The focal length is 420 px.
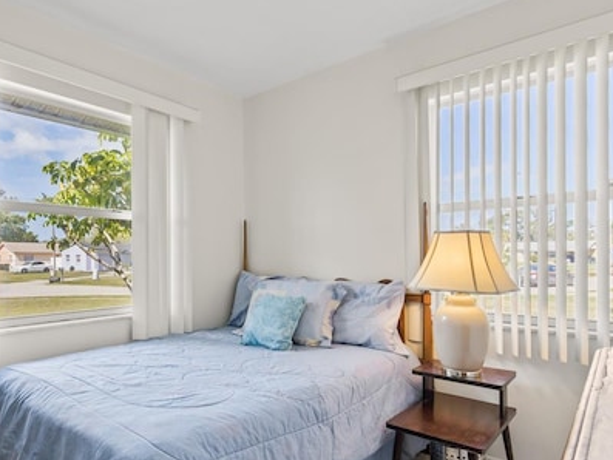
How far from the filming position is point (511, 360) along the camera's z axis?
2502 mm

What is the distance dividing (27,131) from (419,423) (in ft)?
8.77

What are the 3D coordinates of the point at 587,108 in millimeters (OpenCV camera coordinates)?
(1318, -570, 2355)

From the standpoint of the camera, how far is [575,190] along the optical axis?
2.36m

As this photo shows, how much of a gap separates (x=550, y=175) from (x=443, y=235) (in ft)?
2.15

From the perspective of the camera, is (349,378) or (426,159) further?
(426,159)

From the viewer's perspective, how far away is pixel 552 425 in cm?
236

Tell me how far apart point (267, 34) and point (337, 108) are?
725 millimetres

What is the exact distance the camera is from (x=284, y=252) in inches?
133

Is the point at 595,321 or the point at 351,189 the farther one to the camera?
the point at 351,189

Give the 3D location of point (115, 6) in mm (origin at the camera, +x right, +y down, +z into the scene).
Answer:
(-1071, -1235, 2272)

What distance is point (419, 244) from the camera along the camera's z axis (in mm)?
2737

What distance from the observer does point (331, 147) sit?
3.17 metres

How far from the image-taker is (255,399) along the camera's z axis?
1570 millimetres

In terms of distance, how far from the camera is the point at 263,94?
3.58m

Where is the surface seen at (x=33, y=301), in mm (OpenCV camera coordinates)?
(-1644, 429, 2258)

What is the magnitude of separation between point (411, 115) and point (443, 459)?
77.1 inches

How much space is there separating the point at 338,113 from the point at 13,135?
2139 millimetres

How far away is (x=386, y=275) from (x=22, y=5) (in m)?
2.67

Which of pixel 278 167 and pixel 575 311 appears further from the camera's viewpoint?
pixel 278 167

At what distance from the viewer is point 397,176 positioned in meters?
2.87

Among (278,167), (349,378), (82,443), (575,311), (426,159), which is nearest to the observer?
(82,443)

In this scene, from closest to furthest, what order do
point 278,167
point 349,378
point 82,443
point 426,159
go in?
point 82,443 → point 349,378 → point 426,159 → point 278,167
